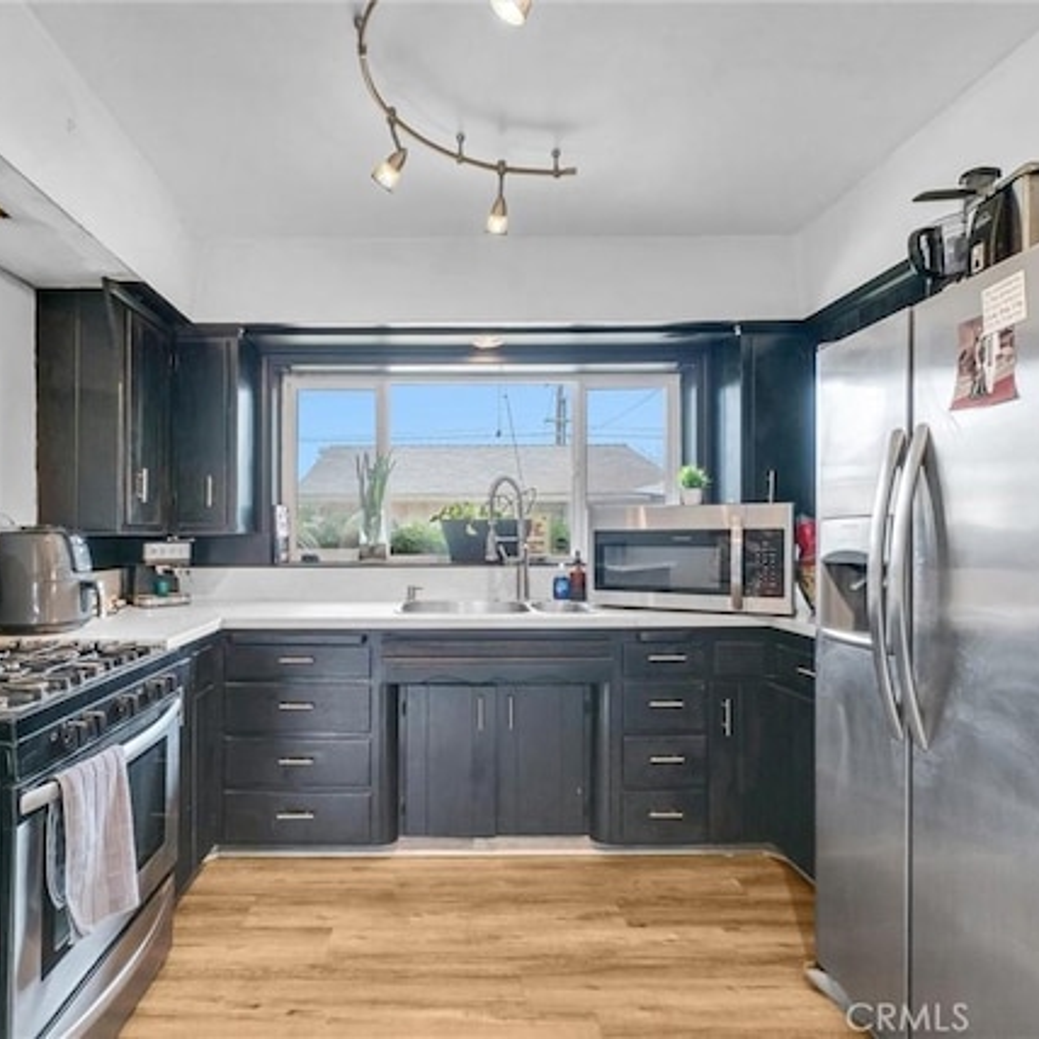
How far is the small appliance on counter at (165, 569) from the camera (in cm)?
327.5
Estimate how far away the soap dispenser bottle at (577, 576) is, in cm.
338.9
